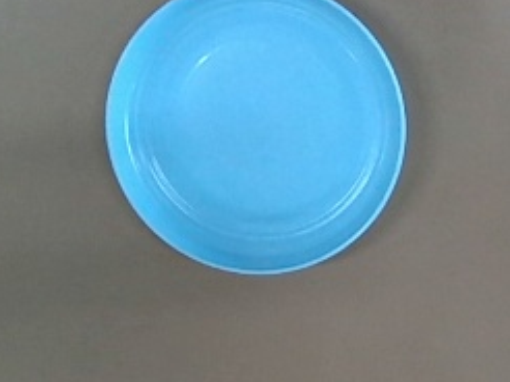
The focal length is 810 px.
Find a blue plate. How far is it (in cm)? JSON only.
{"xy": [256, 108], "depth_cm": 54.7}
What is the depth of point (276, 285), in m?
0.572
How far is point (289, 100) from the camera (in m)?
0.544
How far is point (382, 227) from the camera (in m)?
0.563
